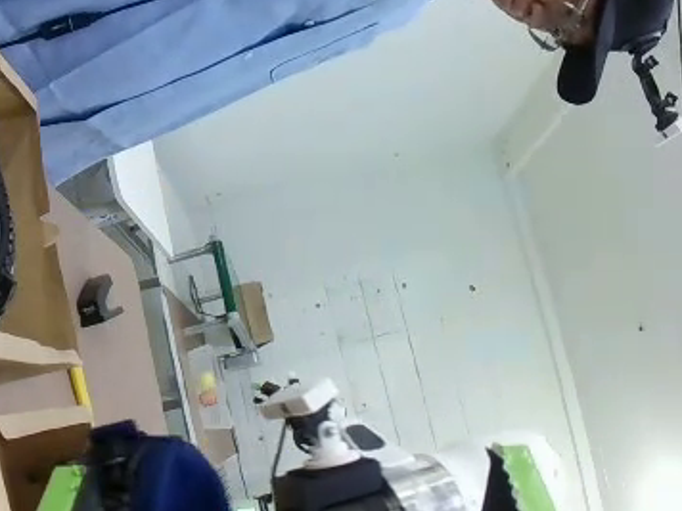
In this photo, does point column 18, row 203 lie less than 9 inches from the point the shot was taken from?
No
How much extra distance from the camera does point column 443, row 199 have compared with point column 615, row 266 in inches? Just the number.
34.6
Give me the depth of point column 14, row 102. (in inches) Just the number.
20.9
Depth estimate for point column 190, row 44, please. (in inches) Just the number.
26.7
